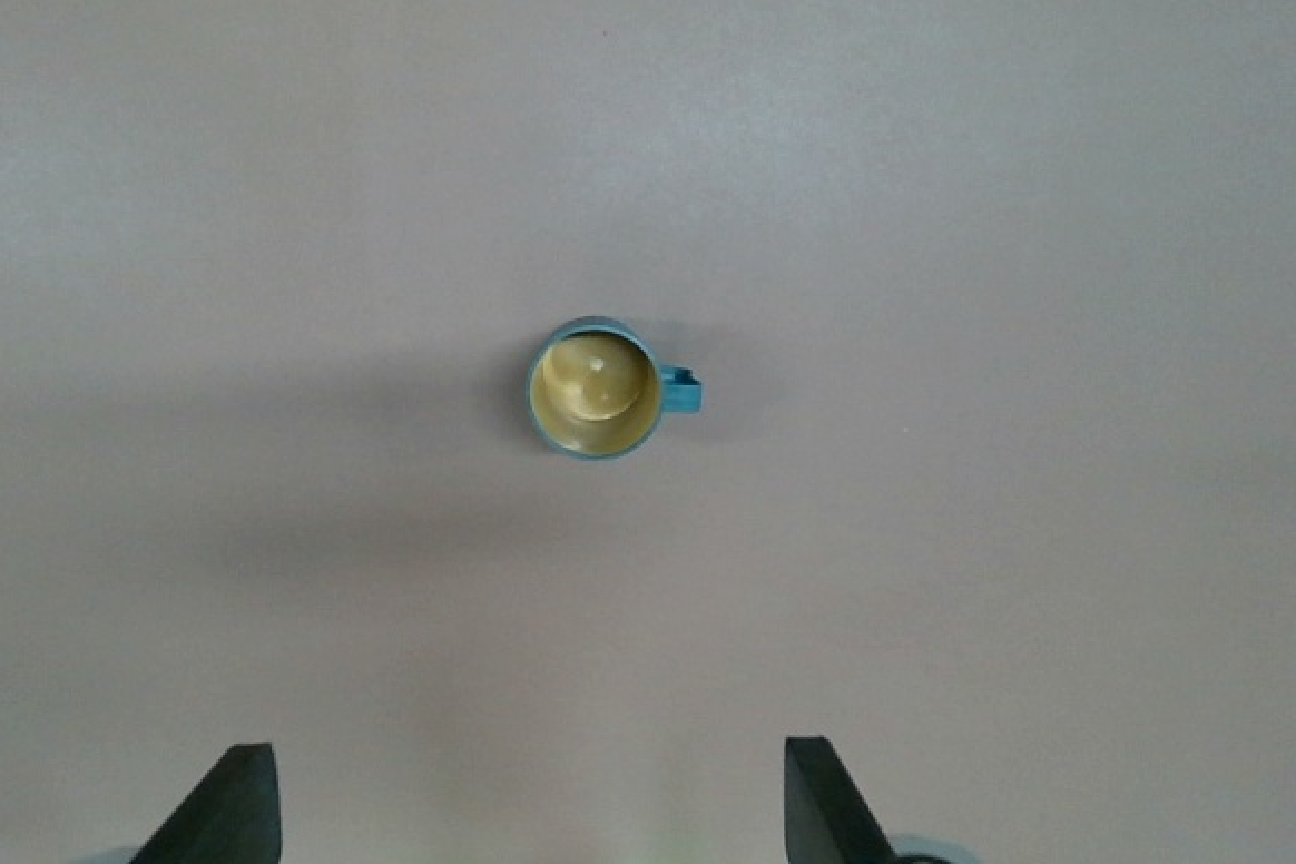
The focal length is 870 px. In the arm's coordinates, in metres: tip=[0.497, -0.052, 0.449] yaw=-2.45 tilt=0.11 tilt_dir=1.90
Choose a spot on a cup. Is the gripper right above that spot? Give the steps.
Cup: at (600, 393)
Going straight down, the gripper lands at: (591, 389)
Offset right in the picture ≈ 0.005 m
Offset up in the picture ≈ -0.003 m
Picture right, in the arm's axes = (cos(yaw), sin(yaw)) = (cos(-2.45), sin(-2.45)) = (-0.770, -0.638)
Picture up, in the arm's axes = (-sin(yaw), cos(yaw)) = (0.638, -0.770)
Move = offset right × picture right + offset up × picture up = 0.005 × (-0.770, -0.638) + (-0.003) × (0.638, -0.770) = (-0.006, -0.001) m
Goal = tip + move = (0.497, -0.052) + (-0.006, -0.001) = (0.491, -0.053) m
Length of the move = √((-0.006)² + (-0.001)²) = 0.006 m
Lined up (within 0.02 m)? 0.006 < 0.02, so yes
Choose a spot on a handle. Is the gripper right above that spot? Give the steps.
Handle: at (680, 384)
Going straight down, the gripper lands at: (591, 389)
Offset right in the picture ≈ 0.059 m
Offset up in the picture ≈ 0.007 m
Picture right, in the arm's axes = (cos(yaw), sin(yaw)) = (cos(-2.45), sin(-2.45)) = (-0.770, -0.638)
Picture up, in the arm's axes = (-sin(yaw), cos(yaw)) = (0.638, -0.770)
Move = offset right × picture right + offset up × picture up = 0.059 × (-0.770, -0.638) + 0.007 × (0.638, -0.770) = (-0.041, -0.043) m
Goal = tip + move = (0.497, -0.052) + (-0.041, -0.043) = (0.456, -0.095) m
Length of the move = √((-0.041)² + (-0.043)²) = 0.059 m
Lined up (within 0.02 m)? 0.059 ≥ 0.02, so no
